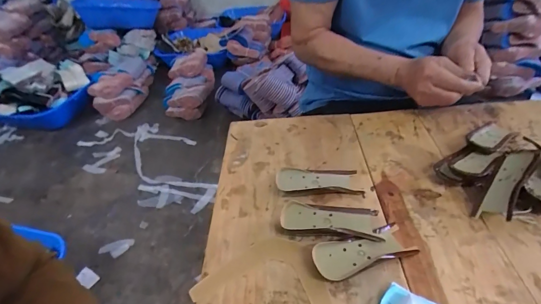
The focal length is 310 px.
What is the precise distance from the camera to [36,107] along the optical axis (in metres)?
1.77

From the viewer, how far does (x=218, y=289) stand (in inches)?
13.80

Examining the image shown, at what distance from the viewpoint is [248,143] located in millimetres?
547

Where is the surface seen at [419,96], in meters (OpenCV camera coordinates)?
(0.266, -0.100, 0.550)

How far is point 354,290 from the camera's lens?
13.45 inches

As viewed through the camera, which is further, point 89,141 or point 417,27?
point 89,141

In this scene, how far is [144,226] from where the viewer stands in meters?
1.32

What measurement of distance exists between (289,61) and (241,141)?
1.19 m

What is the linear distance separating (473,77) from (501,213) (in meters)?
0.25

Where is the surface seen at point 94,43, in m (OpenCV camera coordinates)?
(-1.285, -0.789, 2.245)

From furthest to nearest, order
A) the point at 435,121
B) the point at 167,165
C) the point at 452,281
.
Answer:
the point at 167,165, the point at 435,121, the point at 452,281

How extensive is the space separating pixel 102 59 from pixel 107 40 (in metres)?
0.18

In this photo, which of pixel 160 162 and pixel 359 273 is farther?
pixel 160 162

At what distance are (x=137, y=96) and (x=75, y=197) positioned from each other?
2.249 ft

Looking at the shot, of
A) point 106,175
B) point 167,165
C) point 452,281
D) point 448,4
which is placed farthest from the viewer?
point 167,165

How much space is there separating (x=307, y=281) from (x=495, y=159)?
0.33 meters

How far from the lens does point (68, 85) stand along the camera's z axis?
194.2 cm

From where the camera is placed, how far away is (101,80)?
6.383 ft

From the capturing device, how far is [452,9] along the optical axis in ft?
2.68

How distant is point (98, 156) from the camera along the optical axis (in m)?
1.72

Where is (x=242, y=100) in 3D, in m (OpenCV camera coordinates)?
(-0.162, -0.302, 1.795)

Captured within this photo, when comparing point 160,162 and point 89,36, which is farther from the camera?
point 89,36

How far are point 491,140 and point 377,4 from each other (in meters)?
0.43
